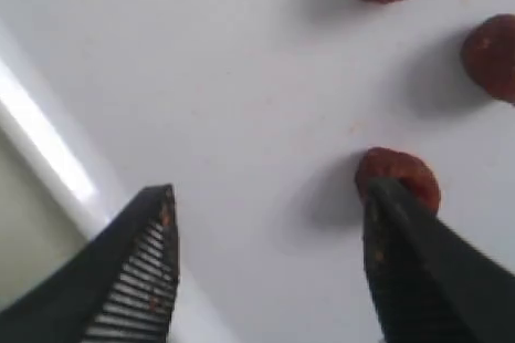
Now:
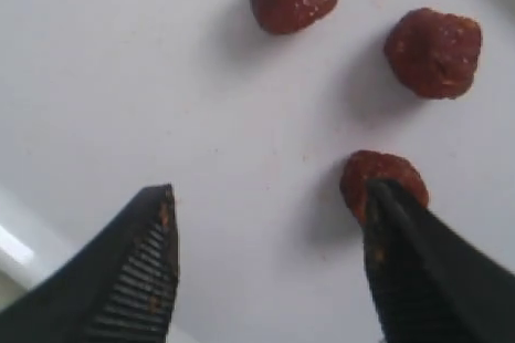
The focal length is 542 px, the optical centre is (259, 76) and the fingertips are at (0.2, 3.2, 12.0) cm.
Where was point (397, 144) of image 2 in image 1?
[442, 138]
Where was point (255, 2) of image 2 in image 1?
out of view
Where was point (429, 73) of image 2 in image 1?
[507, 74]
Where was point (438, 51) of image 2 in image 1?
out of view
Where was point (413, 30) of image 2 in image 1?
[502, 31]
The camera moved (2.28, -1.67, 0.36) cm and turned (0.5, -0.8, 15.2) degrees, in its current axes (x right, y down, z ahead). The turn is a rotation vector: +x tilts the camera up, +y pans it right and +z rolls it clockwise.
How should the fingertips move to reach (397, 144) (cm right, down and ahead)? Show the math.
In image 1: (442, 138)
Lens distortion: small
Without the rotation = (442, 138) rotated by (-0.5, 0.8, -15.2) degrees = (461, 92)
Shift in x = 461 - 397 = 64 px
Pixels from centre = 461 - 259 = 202 px
Depth = (focal length × move right - pixels from centre × move ahead) / shift = (542 × 2.28 - 202 × 0.36) / 64 = (1235.76 - 72.72) / 64 = 1163.04 / 64 = 18.2 cm
Right of the camera = (x - centre x) × depth / focal length = (397 - 259) × 18.2 / 542 = 4.6 cm
Down from the camera = (y - centre y) × depth / focal length = (144 - 76) × 18.2 / 542 = 2.3 cm
Offset = (right, down, depth) - fingertips = (4.6, 2.3, 18.2) - (0.2, 3.2, 12.0) = (4.4, -0.9, 6.2) cm
Would closing now pinch that exact spot? no
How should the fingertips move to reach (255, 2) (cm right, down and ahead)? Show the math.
In image 1: out of view, so can't triangulate
Estimated depth ≈ 15.4 cm
Right of the camera = (x - centre x) × depth / focal length = (255 - 259) × 15.4 / 542 = -0.1 cm
Down from the camera = (y - centre y) × depth / focal length = (2 - 76) × 15.4 / 542 = -2.1 cm
Offset = (right, down, depth) - fingertips = (-0.1, -2.1, 15.4) - (0.2, 3.2, 12.0) = (-0.3, -5.3, 3.4) cm
Would closing now pinch that exact spot? no
